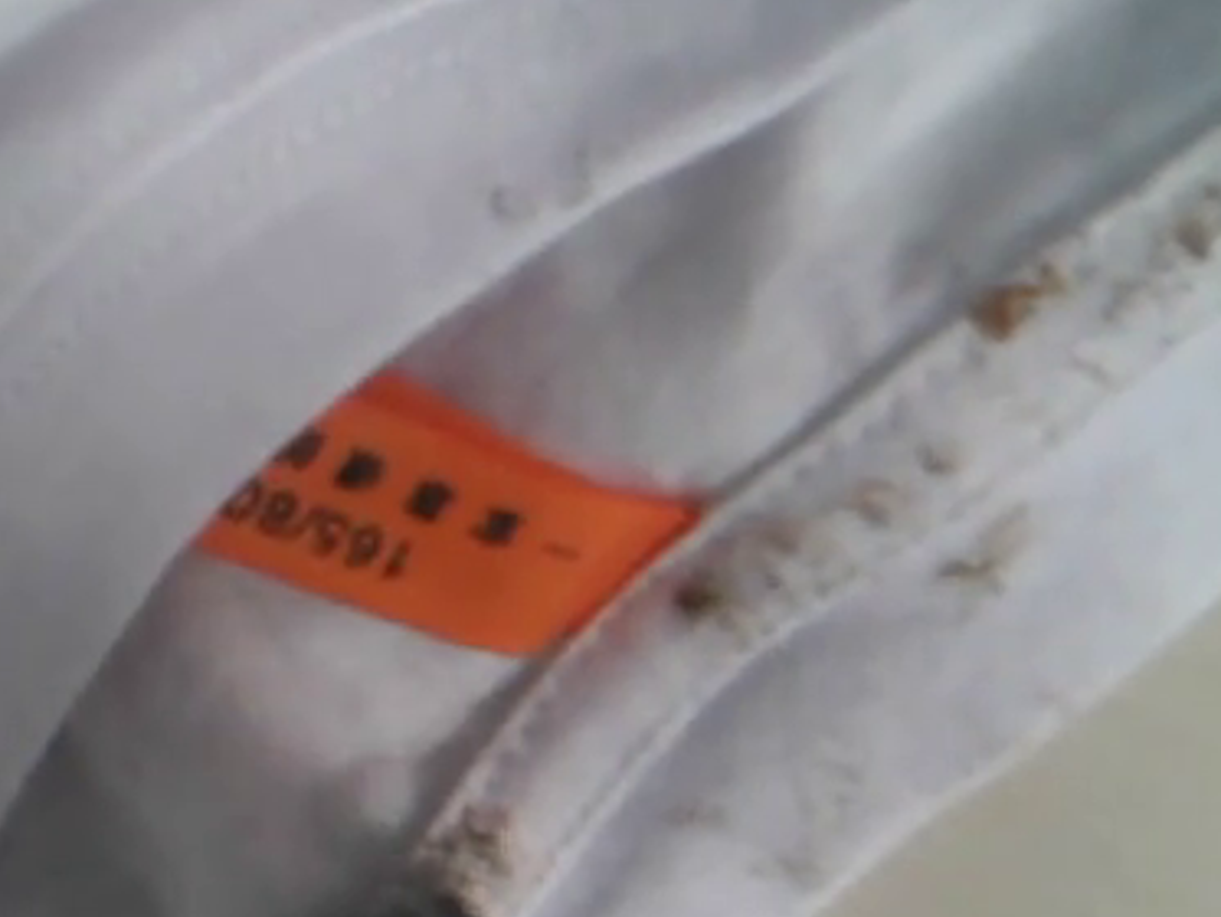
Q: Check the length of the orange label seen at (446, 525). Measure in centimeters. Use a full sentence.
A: The object referred to as the orange label seen at (446, 525) is roughly 2.4 cm long.
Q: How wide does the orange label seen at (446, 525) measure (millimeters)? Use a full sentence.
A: The width of the orange label seen at (446, 525) is 15 mm.
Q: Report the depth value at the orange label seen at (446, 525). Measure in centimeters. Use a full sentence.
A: From the viewpoint of this photo, the orange label seen at (446, 525) is 10.6 cm away.
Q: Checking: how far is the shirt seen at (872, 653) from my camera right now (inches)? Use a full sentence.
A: The distance from the camera to the shirt seen at (872, 653) is 4.2 in.
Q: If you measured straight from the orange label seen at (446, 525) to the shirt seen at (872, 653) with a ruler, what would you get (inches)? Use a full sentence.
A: A straight line from the orange label seen at (446, 525) to the shirt seen at (872, 653) would be 1.1 in long.
